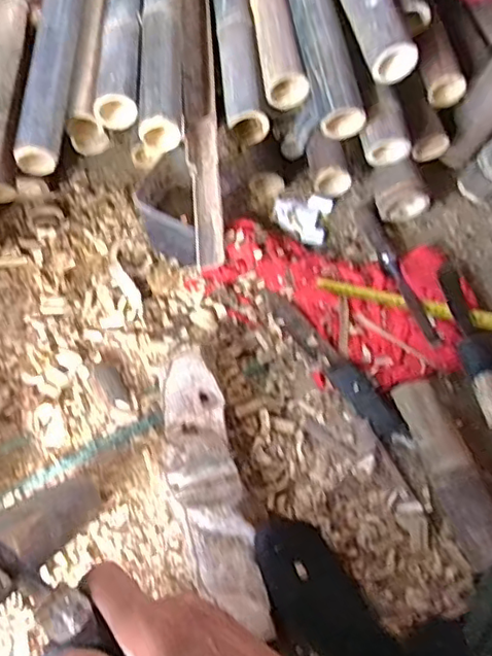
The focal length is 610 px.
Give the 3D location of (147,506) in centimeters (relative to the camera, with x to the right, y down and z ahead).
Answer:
(-11.9, 20.5, 72.3)

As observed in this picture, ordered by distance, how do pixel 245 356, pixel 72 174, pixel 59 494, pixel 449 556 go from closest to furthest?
pixel 59 494, pixel 449 556, pixel 245 356, pixel 72 174

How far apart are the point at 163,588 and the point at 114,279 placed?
392 mm

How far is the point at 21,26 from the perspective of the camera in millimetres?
849

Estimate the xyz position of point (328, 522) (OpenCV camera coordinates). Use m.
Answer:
(0.089, 0.218, 0.727)

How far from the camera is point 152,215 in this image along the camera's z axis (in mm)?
755

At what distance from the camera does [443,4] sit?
883 millimetres

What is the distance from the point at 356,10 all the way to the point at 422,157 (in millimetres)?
221

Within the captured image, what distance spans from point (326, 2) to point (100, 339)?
543mm

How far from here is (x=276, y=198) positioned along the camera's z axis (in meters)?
0.926

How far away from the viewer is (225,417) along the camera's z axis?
0.750 meters

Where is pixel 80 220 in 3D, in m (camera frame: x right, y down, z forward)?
(-0.249, -0.162, 0.882)

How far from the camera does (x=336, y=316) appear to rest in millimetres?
825

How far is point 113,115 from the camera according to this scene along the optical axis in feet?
2.596

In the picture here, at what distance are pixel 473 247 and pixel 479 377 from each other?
0.213 meters

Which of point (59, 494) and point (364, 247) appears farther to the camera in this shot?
point (364, 247)

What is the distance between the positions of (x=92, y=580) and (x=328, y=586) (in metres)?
0.397

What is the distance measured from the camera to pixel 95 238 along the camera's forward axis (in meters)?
0.874

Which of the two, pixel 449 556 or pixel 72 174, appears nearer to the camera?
pixel 449 556

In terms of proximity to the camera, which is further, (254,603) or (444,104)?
(444,104)

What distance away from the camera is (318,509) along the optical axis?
73.3cm

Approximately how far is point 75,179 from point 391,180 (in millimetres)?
471

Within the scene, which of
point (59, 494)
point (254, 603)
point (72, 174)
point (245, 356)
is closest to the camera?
point (59, 494)
